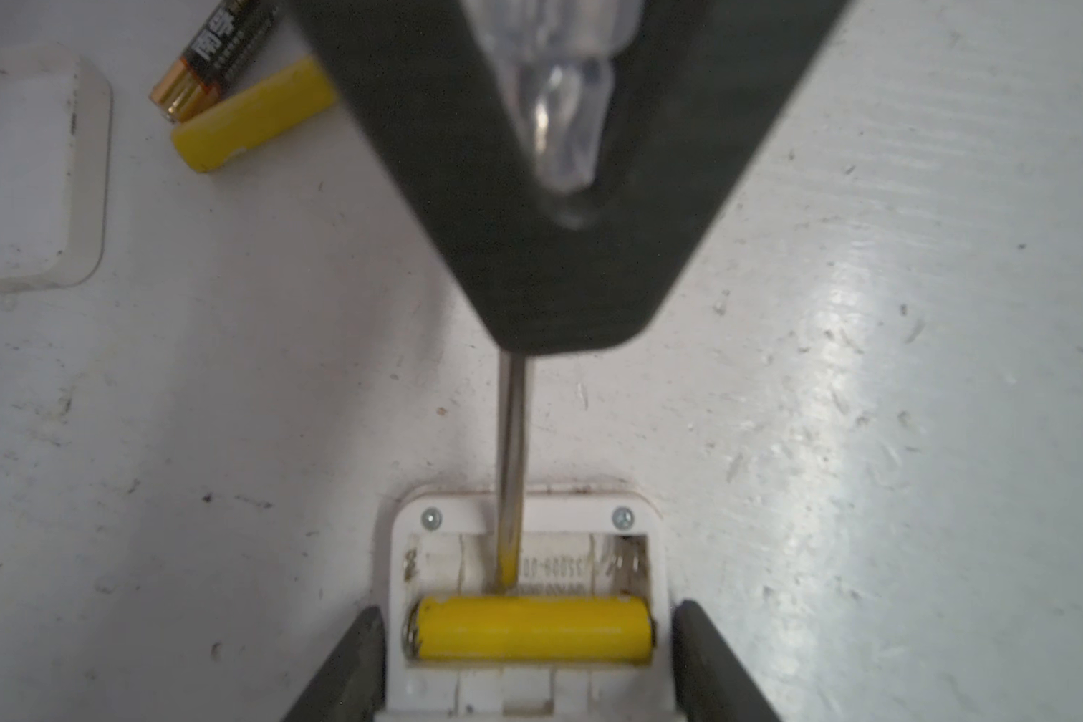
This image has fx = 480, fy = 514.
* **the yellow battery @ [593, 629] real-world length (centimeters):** 4
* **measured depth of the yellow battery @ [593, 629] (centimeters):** 9
